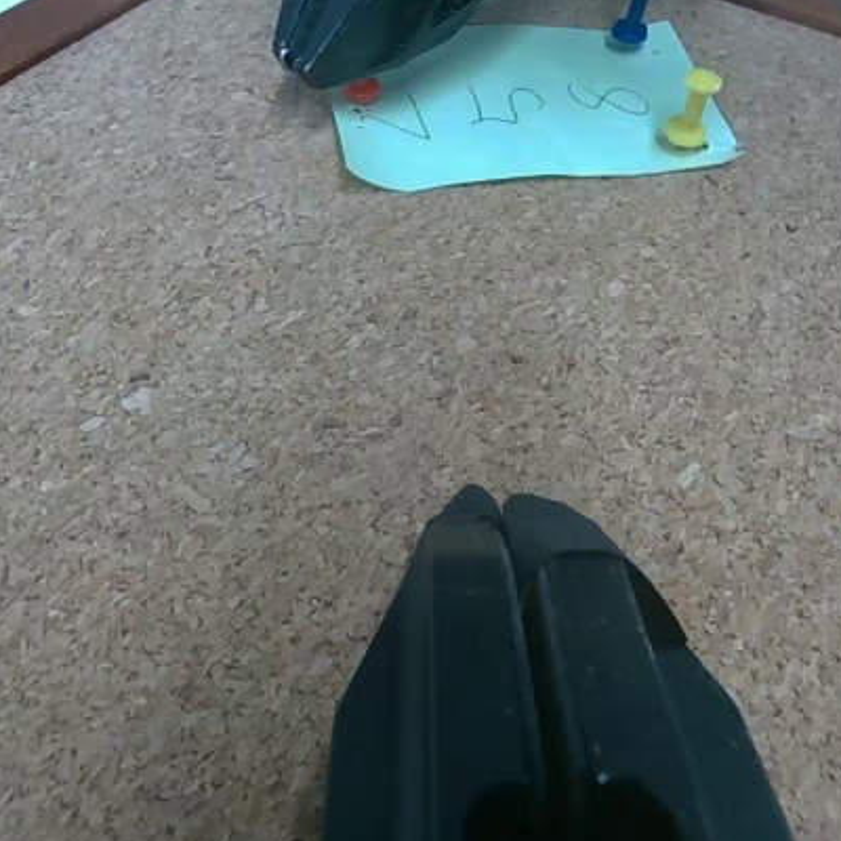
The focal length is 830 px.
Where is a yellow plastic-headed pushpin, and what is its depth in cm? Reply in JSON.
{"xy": [682, 131], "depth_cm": 15.1}
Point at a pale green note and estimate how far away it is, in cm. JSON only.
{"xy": [505, 101], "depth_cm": 16.0}
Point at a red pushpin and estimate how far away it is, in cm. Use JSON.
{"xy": [364, 91], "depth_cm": 16.0}
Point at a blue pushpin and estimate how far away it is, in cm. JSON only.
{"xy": [631, 32], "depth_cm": 17.0}
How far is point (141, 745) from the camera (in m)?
0.089
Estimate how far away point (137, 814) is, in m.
0.085
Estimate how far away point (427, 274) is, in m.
0.132
